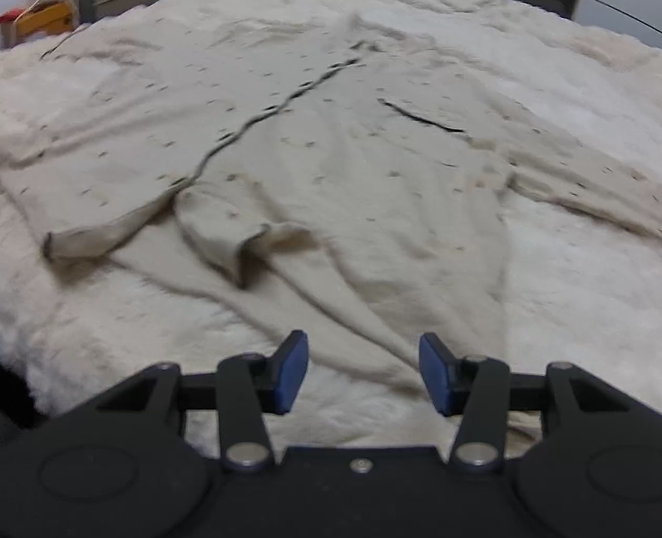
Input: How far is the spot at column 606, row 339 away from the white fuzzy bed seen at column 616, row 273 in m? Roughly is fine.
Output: 0.08
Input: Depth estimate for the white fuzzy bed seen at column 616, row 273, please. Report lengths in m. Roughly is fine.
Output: 0.28
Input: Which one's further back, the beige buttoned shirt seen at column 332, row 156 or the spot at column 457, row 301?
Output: beige buttoned shirt seen at column 332, row 156
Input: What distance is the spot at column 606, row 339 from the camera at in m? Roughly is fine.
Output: 0.24
